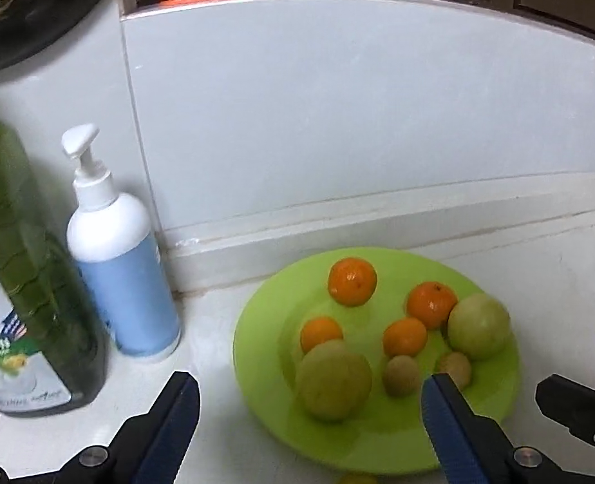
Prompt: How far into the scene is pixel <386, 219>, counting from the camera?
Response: Approx. 38.1 cm

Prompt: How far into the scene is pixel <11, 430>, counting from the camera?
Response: Approx. 23.0 cm

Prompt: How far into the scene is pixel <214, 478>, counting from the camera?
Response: Approx. 21.5 cm

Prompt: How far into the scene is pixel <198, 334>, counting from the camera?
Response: Approx. 31.9 cm

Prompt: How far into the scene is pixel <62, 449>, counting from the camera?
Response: Approx. 22.3 cm

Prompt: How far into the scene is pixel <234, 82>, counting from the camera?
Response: Approx. 28.3 cm

